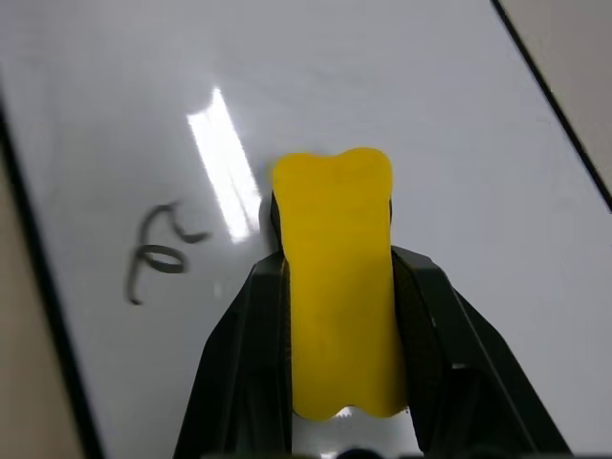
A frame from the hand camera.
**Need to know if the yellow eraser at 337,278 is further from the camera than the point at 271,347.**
Yes

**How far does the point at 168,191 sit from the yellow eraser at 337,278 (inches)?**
2.2in

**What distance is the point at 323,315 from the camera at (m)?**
0.085m

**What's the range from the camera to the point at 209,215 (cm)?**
11.1cm

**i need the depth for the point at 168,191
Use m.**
0.110m

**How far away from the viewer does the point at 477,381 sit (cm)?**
6.1cm

